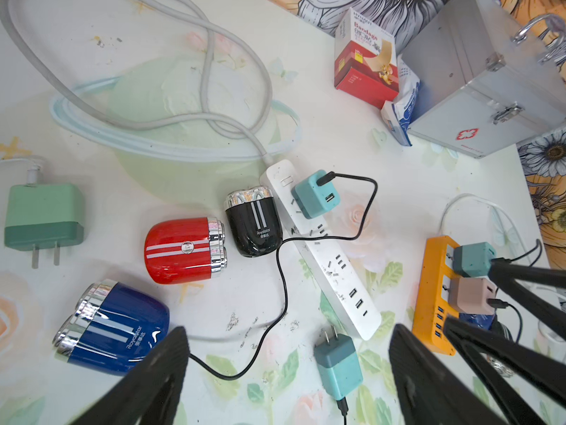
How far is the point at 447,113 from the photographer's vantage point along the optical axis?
15.58 inches

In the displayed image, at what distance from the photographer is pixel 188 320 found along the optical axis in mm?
236

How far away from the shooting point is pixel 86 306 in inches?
7.32

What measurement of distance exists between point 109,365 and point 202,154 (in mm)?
199

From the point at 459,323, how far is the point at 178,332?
0.166 metres

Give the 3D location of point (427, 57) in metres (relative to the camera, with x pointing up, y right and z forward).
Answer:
(0.259, 0.258, 0.406)

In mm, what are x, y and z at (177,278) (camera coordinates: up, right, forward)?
(-56, -96, 221)

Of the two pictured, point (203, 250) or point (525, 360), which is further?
point (203, 250)

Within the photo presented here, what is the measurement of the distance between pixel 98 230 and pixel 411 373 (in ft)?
0.857

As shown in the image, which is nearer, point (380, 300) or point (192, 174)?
point (192, 174)

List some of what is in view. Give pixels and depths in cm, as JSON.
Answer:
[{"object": "glossy blue electric shaver", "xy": [114, 332], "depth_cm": 18.7}]

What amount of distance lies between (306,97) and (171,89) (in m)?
0.192

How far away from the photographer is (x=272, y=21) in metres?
0.385

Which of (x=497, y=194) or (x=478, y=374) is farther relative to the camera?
(x=497, y=194)

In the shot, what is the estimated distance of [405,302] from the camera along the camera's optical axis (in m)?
0.348

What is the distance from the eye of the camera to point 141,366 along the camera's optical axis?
7.6 centimetres

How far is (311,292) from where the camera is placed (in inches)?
11.55

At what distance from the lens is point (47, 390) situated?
0.190 metres
